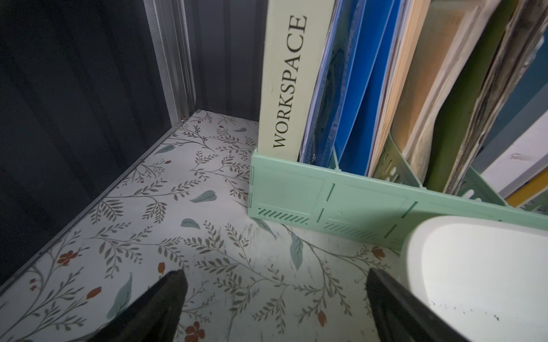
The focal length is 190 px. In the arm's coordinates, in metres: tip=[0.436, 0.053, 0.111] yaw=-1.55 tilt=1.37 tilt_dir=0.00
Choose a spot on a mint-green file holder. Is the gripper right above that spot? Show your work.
Mint-green file holder: at (364, 209)
Where the gripper would land: (258, 337)
Offset right in the picture ≈ 0.100 m
Offset up in the picture ≈ 0.089 m
Picture right, in the arm's axes = (cos(yaw), sin(yaw)) = (cos(-1.55), sin(-1.55)) = (0.021, -1.000)
Picture up, in the arm's axes = (-sin(yaw), cos(yaw)) = (1.000, 0.021)
Move = offset right × picture right + offset up × picture up = 0.100 × (0.021, -1.000) + 0.089 × (1.000, 0.021) = (0.091, -0.098) m
Goal = tip + move = (0.436, 0.053) + (0.091, -0.098) = (0.527, -0.045) m
Length of the move = √(0.091² + (-0.098)²) = 0.134 m
Lined up (within 0.02 m)? 0.134 ≥ 0.02, so no
